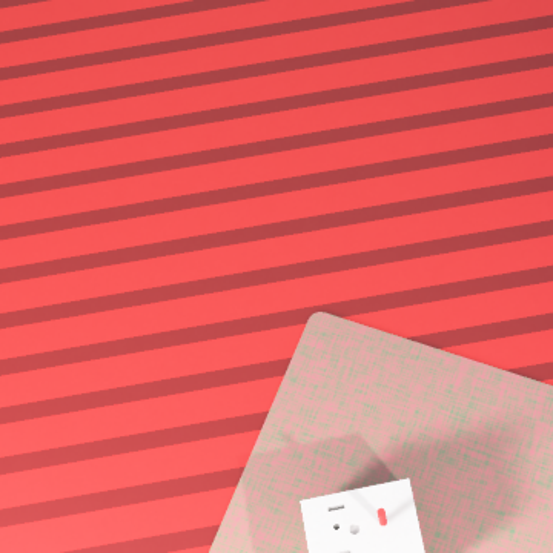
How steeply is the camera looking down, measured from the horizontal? 63 degrees.
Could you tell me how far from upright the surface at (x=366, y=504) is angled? 90 degrees.
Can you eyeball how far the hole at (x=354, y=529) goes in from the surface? 0.4 cm.
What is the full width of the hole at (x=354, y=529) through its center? 1.0 cm.
